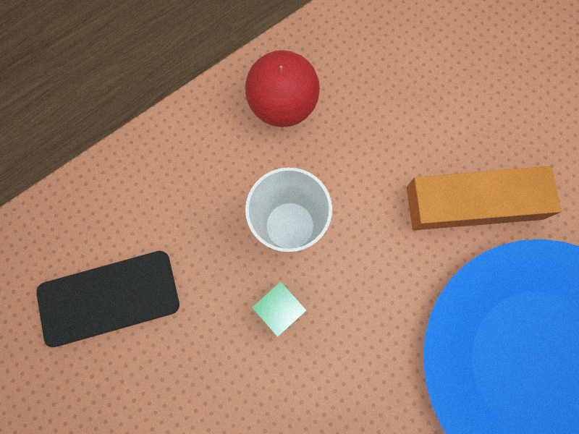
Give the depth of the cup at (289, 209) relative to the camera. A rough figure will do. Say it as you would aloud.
Fifty-five centimetres
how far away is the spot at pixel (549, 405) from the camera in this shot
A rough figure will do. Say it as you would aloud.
Fifty centimetres
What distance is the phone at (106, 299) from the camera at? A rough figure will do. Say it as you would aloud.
Fifty-two centimetres
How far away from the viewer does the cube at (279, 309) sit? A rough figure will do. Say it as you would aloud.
Forty-nine centimetres
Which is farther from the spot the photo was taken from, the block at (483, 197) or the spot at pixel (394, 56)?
The spot at pixel (394, 56)
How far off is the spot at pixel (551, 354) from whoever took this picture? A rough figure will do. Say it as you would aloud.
Fifty-one centimetres
